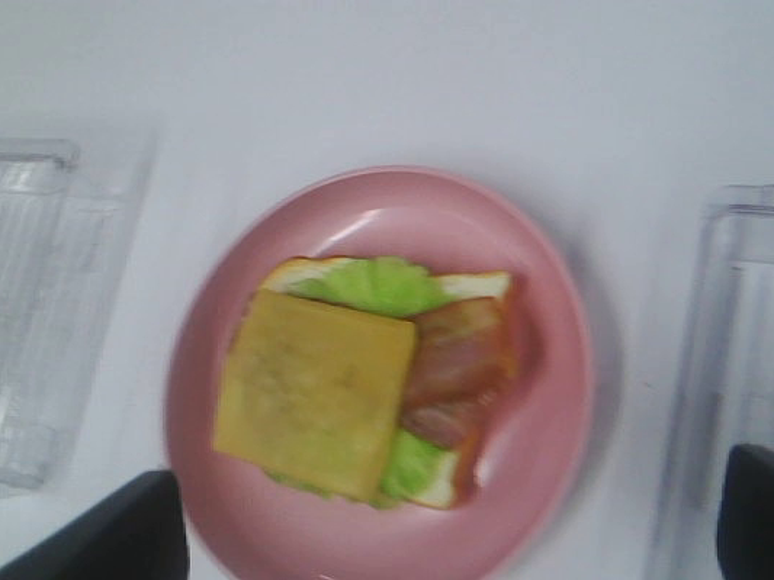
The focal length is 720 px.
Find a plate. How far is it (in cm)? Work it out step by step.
Position in the image: (340, 561)
Edges: (216, 558), (542, 233)
Span in the image = sqrt((542 - 216)^2 + (558 - 233)^2) = 460 px
Physical span ≈ 19.9 cm
Depth = focal length * physical span / span in the image = 720 * 19.9 / 460 = 31.1 cm
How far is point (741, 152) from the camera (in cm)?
31.9
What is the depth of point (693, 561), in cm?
29.6
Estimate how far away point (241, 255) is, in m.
0.350
